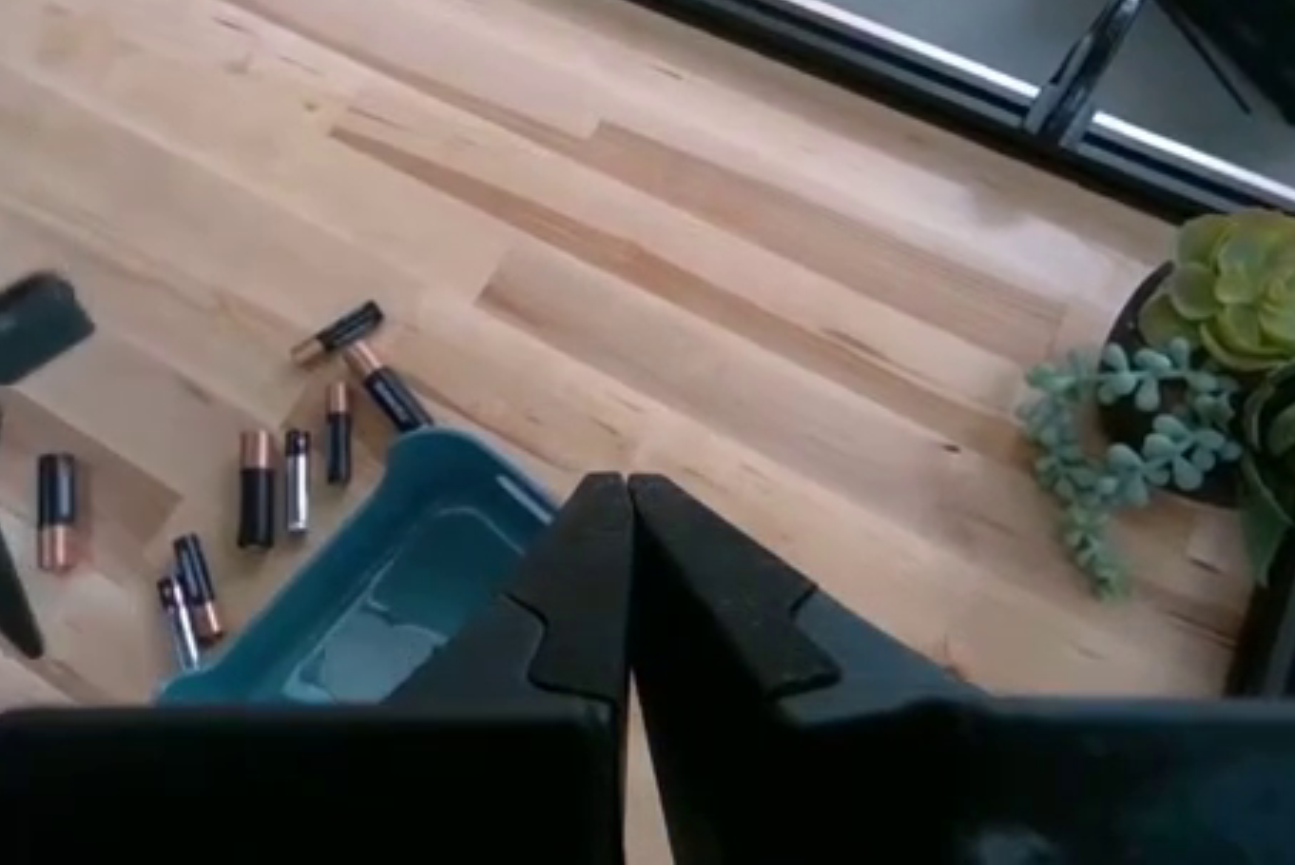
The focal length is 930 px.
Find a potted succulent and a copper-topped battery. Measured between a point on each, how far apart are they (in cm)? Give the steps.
Potted succulent: pixel (1256, 389), depth ≈ 30.9 cm
Copper-topped battery: pixel (355, 324), depth ≈ 41.3 cm
Difference in the image plane ≈ 32.4 cm
Depth difference = 41.3 − 30.9 = 10.4 cm
Total distance = √(difference in the image plane² + depth difference²) = √(32.4² + 10.4²) = 34.0 cm
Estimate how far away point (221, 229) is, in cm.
44.1
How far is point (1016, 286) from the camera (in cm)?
40.9
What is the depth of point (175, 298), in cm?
42.9
